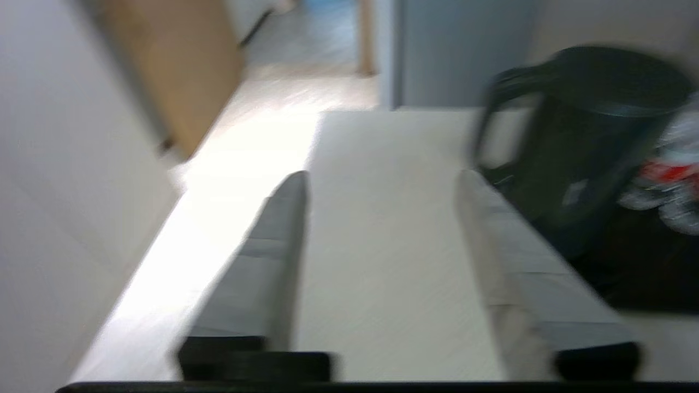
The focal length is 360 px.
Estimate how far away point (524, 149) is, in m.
0.425
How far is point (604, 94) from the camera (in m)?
0.329
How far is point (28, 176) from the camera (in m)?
1.103
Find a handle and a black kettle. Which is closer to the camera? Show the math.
Handle: at (520, 81), depth ≈ 37.4 cm
Black kettle: at (615, 91), depth ≈ 33.0 cm
Comparison: 33.0 < 37.4
Answer: black kettle
